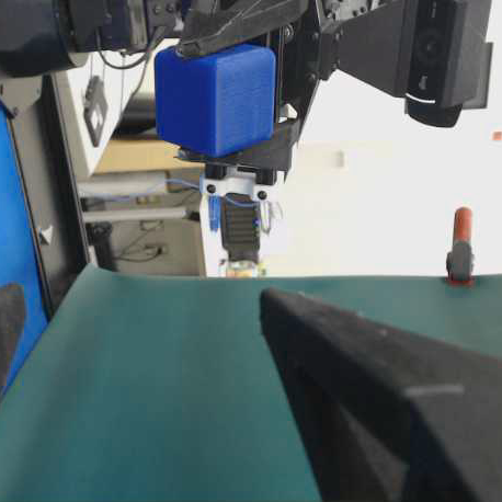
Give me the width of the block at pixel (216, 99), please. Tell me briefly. Probably around 5.3 cm.
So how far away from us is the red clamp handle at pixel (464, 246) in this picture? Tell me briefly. Around 94.5 cm.
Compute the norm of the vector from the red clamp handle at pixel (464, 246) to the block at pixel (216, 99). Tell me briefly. About 75.3 cm, straight-line.
